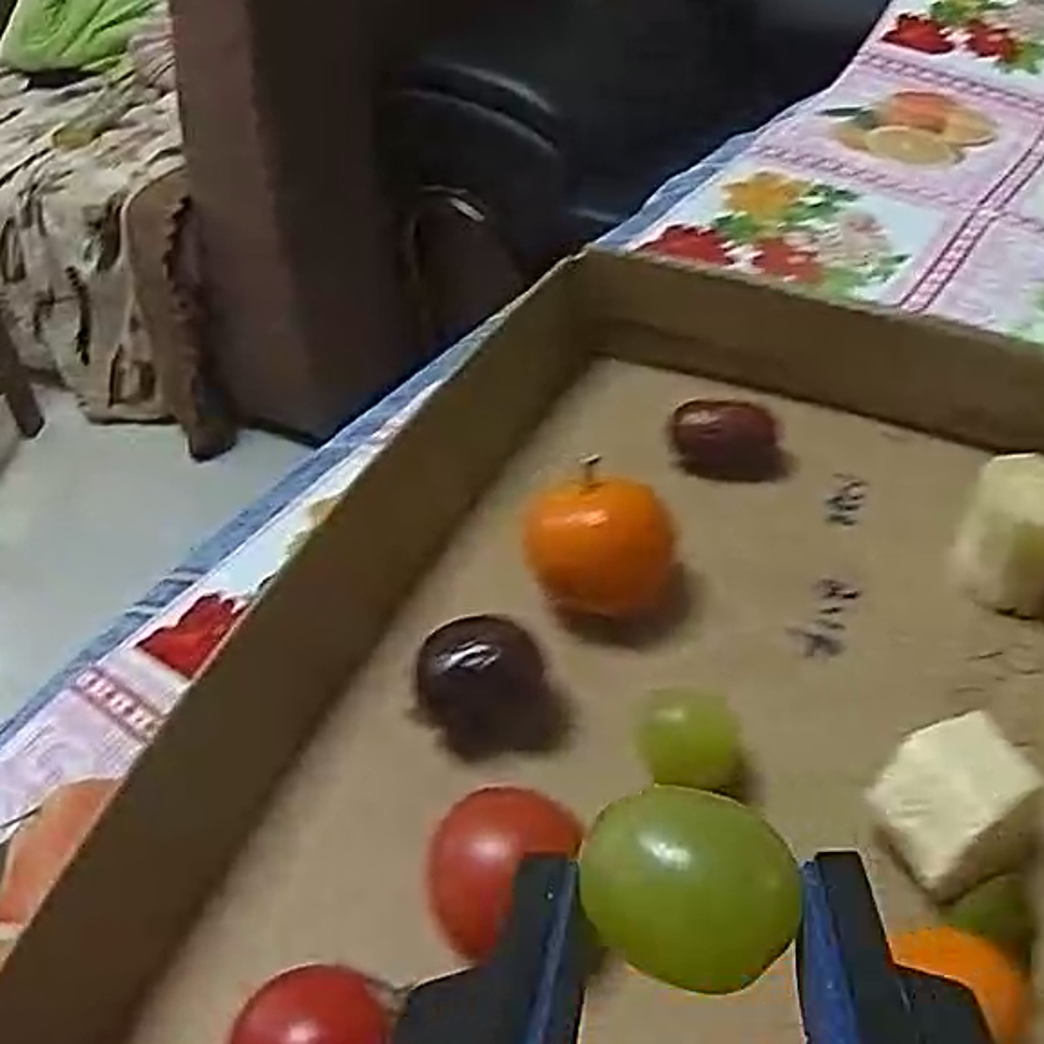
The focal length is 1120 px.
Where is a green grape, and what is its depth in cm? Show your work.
Pixel: (686, 878)
Endpoints: (659, 979), (720, 797)
Size in the image = √((720 − 659)² + (979 − 797)²) = 192 px
Real size ≈ 2.1 cm
Distance = focal length × real size / size in the image = 1120 × 2.1 / 192 = 12.2 cm
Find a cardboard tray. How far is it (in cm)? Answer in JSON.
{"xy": [263, 836], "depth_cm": 23.2}
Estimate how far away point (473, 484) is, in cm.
31.0
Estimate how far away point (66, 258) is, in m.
1.490
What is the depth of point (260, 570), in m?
0.299
